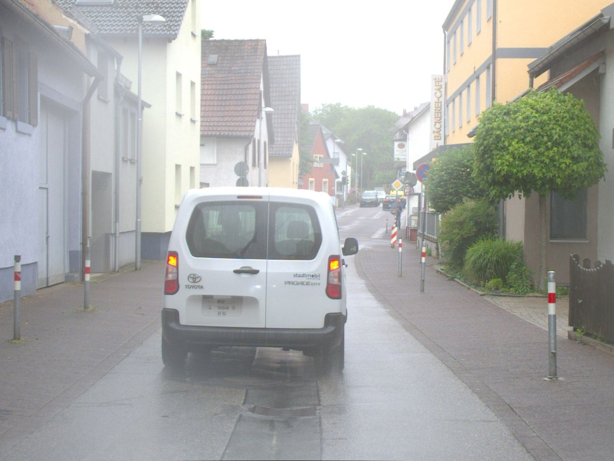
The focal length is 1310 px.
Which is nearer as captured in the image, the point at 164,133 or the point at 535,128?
the point at 535,128

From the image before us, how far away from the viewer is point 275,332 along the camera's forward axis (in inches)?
471

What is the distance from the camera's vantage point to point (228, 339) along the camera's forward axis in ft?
39.0

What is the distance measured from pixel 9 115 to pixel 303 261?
9081mm

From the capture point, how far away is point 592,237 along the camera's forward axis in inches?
1085

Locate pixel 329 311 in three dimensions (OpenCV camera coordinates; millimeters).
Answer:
(201, 732, 11995)

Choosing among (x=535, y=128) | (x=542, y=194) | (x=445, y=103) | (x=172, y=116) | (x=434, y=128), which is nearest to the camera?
(x=535, y=128)

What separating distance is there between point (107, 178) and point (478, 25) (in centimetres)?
2128

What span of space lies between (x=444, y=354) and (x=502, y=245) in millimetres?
13059

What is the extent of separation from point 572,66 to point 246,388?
878 inches

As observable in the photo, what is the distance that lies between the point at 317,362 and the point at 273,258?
3.48 feet

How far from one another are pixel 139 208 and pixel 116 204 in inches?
107

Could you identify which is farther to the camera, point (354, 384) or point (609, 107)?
point (609, 107)

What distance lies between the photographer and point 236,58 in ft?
214

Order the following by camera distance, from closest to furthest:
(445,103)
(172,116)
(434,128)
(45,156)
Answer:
(45,156), (172,116), (445,103), (434,128)

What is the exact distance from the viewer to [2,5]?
18.9 meters

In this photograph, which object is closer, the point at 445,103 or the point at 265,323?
the point at 265,323

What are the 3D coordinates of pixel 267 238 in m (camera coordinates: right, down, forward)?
(-0.36, 0.08, 11.99)

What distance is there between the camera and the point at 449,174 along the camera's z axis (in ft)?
122

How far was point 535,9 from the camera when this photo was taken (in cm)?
3805

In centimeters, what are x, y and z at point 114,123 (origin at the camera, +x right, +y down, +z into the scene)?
(-437, -240, 2968)

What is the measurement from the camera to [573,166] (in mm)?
24428

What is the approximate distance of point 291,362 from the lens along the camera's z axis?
11947mm
